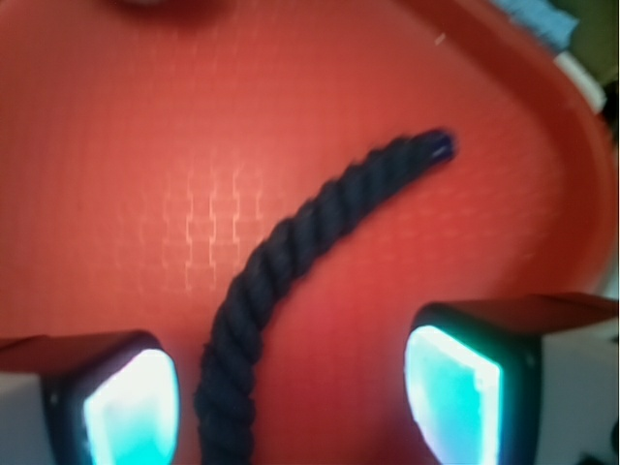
Can you measure the surface at (509, 289) to the surface at (19, 148)?
19.2cm
Depth of the surface at (26, 104) from the viewer?
11.6cm
Guess how far the surface at (537, 247) is from the lens.
11.7cm
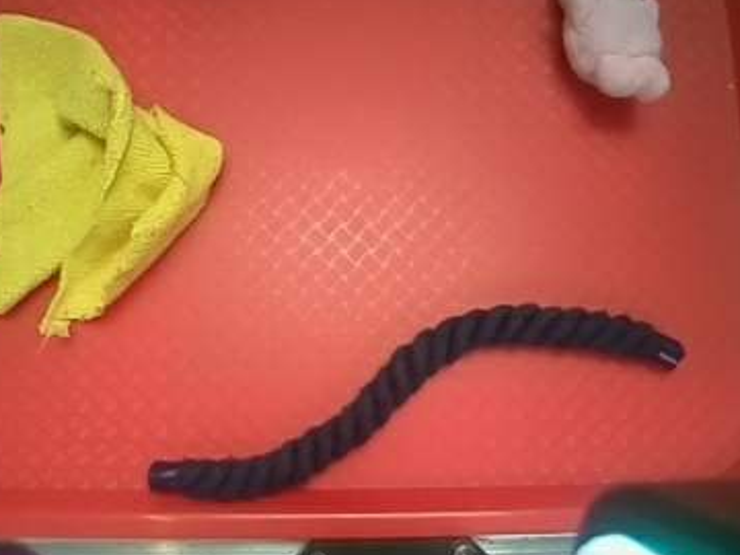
Can you measure the red tray seen at (323, 508) to the crumpled yellow cloth seen at (77, 192)?
16.6cm
Depth of the red tray seen at (323, 508) from the viewer?
26.4cm
Guess how far the pink plush rabbit seen at (613, 11) is from the lens.
29.1cm
